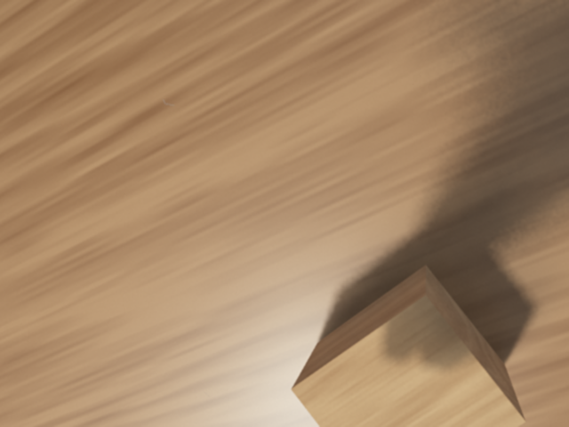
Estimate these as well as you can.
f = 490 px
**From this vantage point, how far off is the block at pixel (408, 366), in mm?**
120 millimetres

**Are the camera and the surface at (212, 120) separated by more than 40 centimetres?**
no

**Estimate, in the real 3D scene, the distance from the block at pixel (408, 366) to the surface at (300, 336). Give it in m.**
0.049 metres

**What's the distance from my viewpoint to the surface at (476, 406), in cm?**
11.6 centimetres

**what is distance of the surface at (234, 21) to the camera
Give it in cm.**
15.4 centimetres

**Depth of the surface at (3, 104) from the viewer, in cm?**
18.1 centimetres

